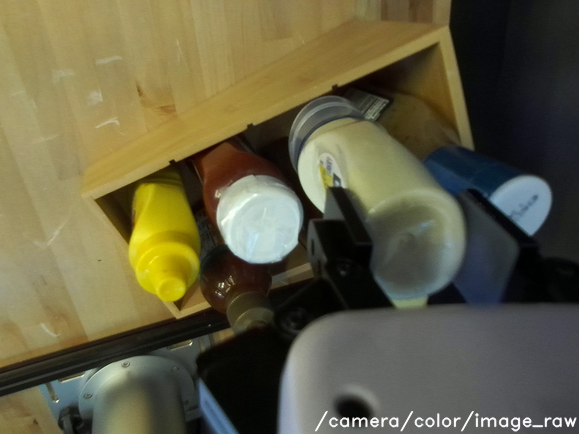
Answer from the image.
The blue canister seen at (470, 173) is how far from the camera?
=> 227 millimeters
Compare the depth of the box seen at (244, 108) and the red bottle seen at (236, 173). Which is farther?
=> the box
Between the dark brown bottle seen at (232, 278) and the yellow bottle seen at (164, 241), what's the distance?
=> 68 millimeters
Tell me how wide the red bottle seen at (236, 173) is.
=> 50 millimeters
